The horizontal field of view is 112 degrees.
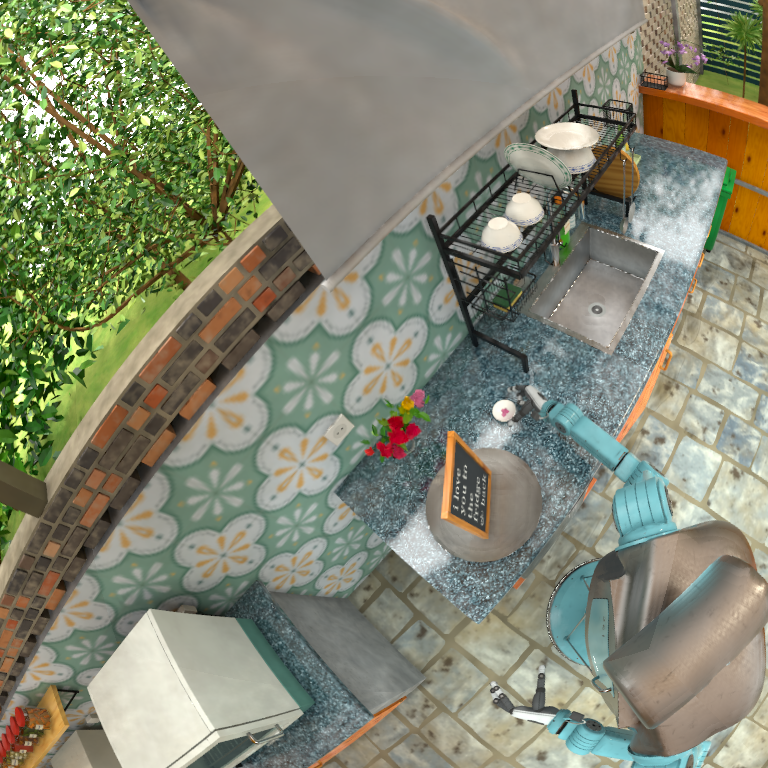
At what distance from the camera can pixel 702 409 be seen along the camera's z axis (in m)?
1.591

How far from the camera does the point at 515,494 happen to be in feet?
3.503

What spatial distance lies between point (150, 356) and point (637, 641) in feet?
2.993

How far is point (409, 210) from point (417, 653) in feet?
6.085

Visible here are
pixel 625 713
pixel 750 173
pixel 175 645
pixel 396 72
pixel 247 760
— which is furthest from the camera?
pixel 750 173

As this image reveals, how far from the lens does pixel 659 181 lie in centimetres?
143.8

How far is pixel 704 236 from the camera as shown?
3.947ft

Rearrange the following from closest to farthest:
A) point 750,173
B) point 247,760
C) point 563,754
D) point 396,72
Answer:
point 396,72 → point 247,760 → point 563,754 → point 750,173

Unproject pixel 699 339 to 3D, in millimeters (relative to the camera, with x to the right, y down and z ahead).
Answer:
(1842, -260, 1762)

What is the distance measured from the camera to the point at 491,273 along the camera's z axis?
122.9 centimetres

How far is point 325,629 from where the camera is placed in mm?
1350

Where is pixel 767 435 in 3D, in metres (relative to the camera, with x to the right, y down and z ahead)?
(2.019, 0.271, 1.347)

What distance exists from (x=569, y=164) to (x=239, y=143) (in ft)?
3.246

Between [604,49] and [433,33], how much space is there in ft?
3.421

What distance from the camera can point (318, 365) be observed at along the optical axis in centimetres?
99.6

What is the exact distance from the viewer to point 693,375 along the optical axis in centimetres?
169.3

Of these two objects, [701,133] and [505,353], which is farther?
[701,133]

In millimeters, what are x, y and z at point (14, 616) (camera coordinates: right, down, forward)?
(-1023, 644, 596)

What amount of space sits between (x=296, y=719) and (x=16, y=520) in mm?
6141

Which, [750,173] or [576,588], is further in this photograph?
[750,173]

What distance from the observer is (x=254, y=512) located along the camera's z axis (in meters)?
1.079

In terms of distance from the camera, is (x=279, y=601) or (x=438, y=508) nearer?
(x=438, y=508)

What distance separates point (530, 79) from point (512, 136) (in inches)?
11.39
